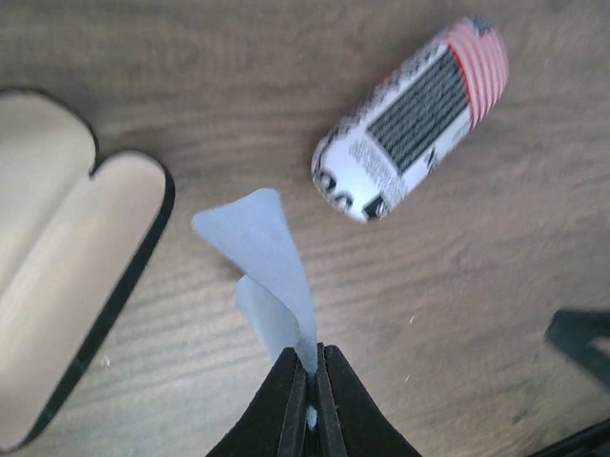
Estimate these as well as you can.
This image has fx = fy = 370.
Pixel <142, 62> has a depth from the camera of 213 millimetres.
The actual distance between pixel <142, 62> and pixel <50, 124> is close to 61 millimetres.
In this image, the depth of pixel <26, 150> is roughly 200 millimetres.
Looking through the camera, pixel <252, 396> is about 258 millimetres away.
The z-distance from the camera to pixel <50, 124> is 202 millimetres.
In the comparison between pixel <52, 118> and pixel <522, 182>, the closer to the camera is pixel <52, 118>.
